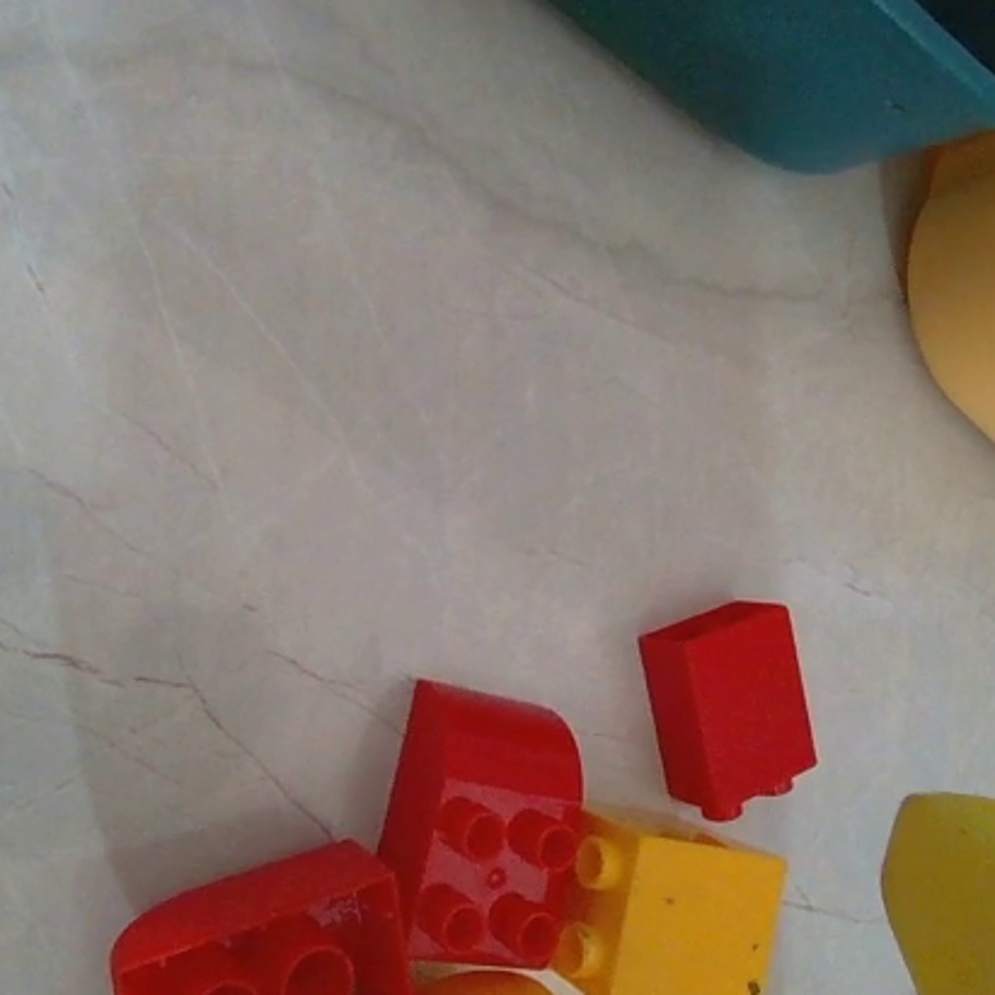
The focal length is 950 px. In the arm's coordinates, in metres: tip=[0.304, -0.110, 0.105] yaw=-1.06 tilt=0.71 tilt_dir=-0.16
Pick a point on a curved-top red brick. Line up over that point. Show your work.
Curved-top red brick: pixel (473, 814)
Where the gripper would land: (177, 722)
Offset right in the image ≈ 0.046 m
Offset up in the image ≈ -0.016 m
Image right, in the arm's axes = (cos(yaw), sin(yaw)) = (cos(-1.06), sin(-1.06)) = (0.489, -0.872)
Image up, in the arm's axes = (-sin(yaw), cos(yaw)) = (0.872, 0.489)
Move = offset right * image right + offset up * image up = 0.046 * (0.489, -0.872) + (-0.016) * (0.872, 0.489) = (0.009, -0.048) m
Goal = tip + move = (0.304, -0.110) + (0.009, -0.048) = (0.313, -0.158) m
Distance to move = sqrt(0.009^2 + (-0.048)^2) = 0.049 m
Lined up already (within 0.02 m)? 0.049 >= 0.02, so no
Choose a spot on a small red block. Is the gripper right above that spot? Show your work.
Small red block: pixel (727, 705)
Where the gripper would land: (177, 722)
Offset right in the image ≈ 0.114 m
Offset up in the image ≈ -0.003 m
Image right, in the arm's axes = (cos(yaw), sin(yaw)) = (cos(-1.06), sin(-1.06)) = (0.489, -0.872)
Image up, in the arm's axes = (-sin(yaw), cos(yaw)) = (0.872, 0.489)
Move = offset right * image right + offset up * image up = 0.114 * (0.489, -0.872) + (-0.003) * (0.872, 0.489) = (0.053, -0.101) m
Goal = tip + move = (0.304, -0.110) + (0.053, -0.101) = (0.357, -0.211) m
Distance to move = sqrt(0.053^2 + (-0.101)^2) = 0.114 m
Lined up (within 0.02 m)? 0.114 >= 0.02, so no
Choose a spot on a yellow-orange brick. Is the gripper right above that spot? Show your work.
Yellow-orange brick: pixel (686, 916)
Where the gripper would land: (177, 722)
Offset right in the image ≈ 0.088 m
Offset up in the image ≈ -0.038 m
Image right, in the arm's axes = (cos(yaw), sin(yaw)) = (cos(-1.06), sin(-1.06)) = (0.489, -0.872)
Image up, in the arm's axes = (-sin(yaw), cos(yaw)) = (0.872, 0.489)
Move = offset right * image right + offset up * image up = 0.088 * (0.489, -0.872) + (-0.038) * (0.872, 0.489) = (0.010, -0.095) m
Goal = tip + move = (0.304, -0.110) + (0.010, -0.095) = (0.314, -0.205) m
Distance to move = sqrt(0.010^2 + (-0.095)^2) = 0.096 m
Lined up (within 0.02 m)? 0.096 >= 0.02, so no
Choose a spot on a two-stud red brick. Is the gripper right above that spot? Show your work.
Two-stud red brick: pixel (269, 972)
Where the gripper would land: (177, 722)
Offset right in the image ≈ 0.010 m
Offset up in the image ≈ -0.038 m
Image right, in the arm's axes = (cos(yaw), sin(yaw)) = (cos(-1.06), sin(-1.06)) = (0.489, -0.872)
Image up, in the arm's axes = (-sin(yaw), cos(yaw)) = (0.872, 0.489)
Move = offset right * image right + offset up * image up = 0.010 * (0.489, -0.872) + (-0.038) * (0.872, 0.489) = (-0.028, -0.027) m
Goal = tip + move = (0.304, -0.110) + (-0.028, -0.027) = (0.276, -0.137) m
Distance to move = sqrt((-0.028)^2 + (-0.027)^2) = 0.039 m
Lined up (within 0.02 m)? 0.039 >= 0.02, so no
